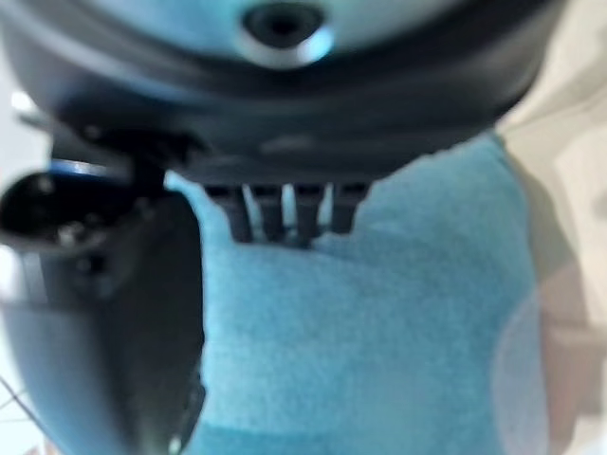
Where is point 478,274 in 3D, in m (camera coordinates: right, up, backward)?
(0.114, -0.024, -0.185)

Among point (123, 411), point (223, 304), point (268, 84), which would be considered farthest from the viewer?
point (223, 304)

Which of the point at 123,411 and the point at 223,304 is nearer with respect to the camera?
the point at 123,411

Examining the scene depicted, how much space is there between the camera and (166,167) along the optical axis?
6.9 centimetres

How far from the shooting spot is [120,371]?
0.07 metres

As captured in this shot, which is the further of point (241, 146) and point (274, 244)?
point (274, 244)

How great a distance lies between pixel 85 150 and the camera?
5.8 centimetres

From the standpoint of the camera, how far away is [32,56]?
44mm

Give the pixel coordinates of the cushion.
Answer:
(379, 331)

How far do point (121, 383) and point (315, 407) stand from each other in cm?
10.3

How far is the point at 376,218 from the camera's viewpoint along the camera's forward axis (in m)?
0.18

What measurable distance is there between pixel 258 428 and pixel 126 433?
0.08 m

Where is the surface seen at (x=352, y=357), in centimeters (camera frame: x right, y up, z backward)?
(2.7, -6.6, -15.6)

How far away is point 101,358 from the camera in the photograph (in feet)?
0.20

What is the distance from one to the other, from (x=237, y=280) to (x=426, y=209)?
0.13 metres

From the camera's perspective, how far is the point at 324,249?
17.4cm

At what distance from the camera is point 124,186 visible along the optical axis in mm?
62
